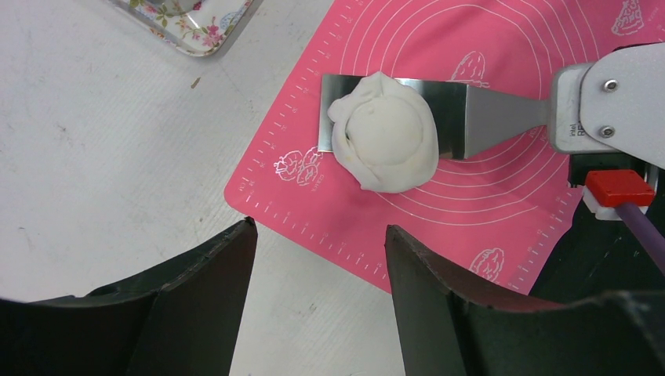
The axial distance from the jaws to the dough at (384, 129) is 13 centimeters.
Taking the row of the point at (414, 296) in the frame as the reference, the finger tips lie above it.
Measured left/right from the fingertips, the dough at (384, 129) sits 5 centimeters right.
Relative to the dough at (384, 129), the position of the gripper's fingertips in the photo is lower.
